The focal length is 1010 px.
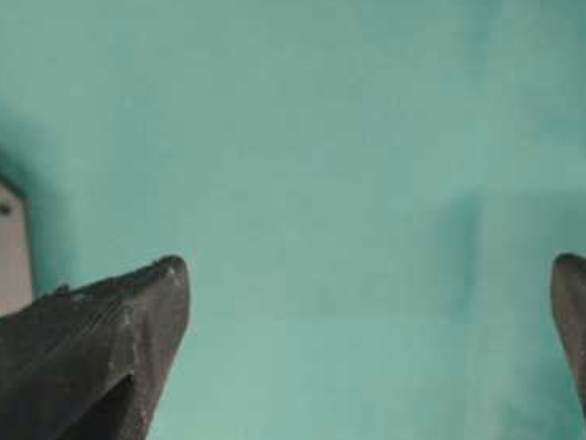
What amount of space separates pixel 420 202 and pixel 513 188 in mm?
39

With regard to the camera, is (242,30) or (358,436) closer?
(242,30)

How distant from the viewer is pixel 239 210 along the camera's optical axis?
0.417 m

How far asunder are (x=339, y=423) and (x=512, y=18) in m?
0.192

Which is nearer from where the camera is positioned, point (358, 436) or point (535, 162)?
point (535, 162)

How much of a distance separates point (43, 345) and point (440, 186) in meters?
0.310

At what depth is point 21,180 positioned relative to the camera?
41.2 cm

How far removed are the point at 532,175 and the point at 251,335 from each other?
13.7 cm

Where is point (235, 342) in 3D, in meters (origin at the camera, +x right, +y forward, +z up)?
(-0.025, 0.438, -0.053)

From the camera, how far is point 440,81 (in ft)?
1.307

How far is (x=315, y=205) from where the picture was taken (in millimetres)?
416

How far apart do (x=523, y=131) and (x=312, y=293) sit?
0.364 ft

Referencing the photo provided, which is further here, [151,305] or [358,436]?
[358,436]

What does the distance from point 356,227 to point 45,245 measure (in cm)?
12.8

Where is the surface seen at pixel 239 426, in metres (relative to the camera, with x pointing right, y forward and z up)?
(-0.024, 0.453, -0.092)

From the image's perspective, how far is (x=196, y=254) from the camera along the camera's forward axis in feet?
1.392

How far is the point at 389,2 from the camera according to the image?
1.274ft

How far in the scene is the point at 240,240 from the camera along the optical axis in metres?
0.422

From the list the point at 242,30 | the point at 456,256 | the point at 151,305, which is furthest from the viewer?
the point at 456,256

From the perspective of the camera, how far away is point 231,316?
43.4 cm

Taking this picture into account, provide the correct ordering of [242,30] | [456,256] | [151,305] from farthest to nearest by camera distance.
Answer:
[456,256] > [242,30] > [151,305]

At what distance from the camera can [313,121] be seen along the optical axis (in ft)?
1.326

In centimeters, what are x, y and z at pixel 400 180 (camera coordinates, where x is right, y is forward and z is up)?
(4.4, 41.2, 1.6)
